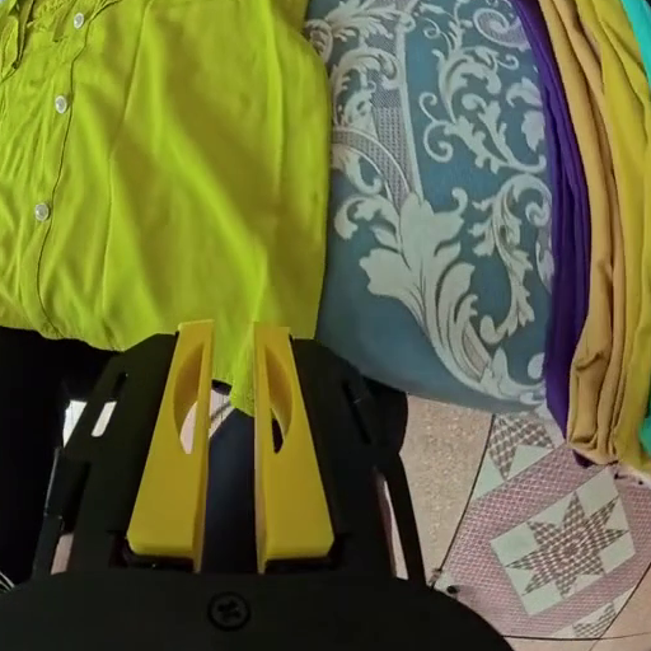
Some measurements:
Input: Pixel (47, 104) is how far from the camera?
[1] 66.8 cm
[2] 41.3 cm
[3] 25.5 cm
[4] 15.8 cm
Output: 2
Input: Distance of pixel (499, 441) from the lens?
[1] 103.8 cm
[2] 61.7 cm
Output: 1
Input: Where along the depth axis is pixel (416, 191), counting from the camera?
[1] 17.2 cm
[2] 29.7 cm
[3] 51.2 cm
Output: 2
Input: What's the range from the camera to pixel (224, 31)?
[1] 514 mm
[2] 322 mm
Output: 2
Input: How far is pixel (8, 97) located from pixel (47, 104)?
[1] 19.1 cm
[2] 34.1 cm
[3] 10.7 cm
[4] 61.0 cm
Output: 1
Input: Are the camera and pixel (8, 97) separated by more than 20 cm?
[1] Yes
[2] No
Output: 1
